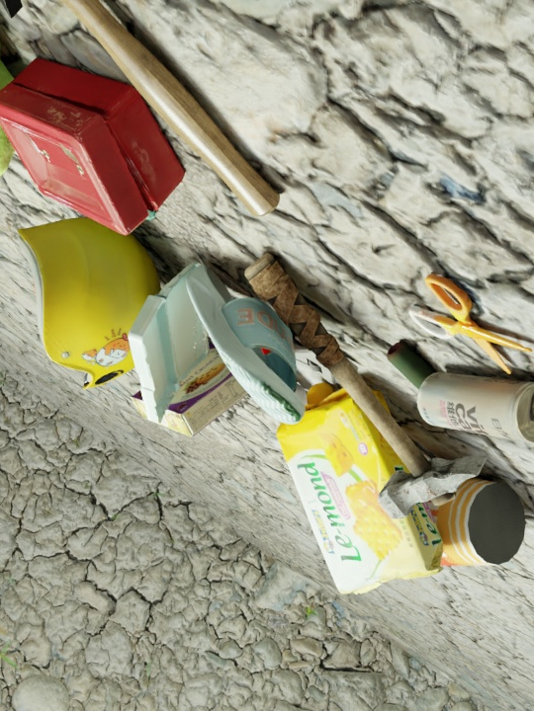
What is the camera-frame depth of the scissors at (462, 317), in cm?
78.3
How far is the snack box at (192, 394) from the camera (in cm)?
125.8
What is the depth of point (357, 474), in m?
1.04
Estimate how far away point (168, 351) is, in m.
1.10
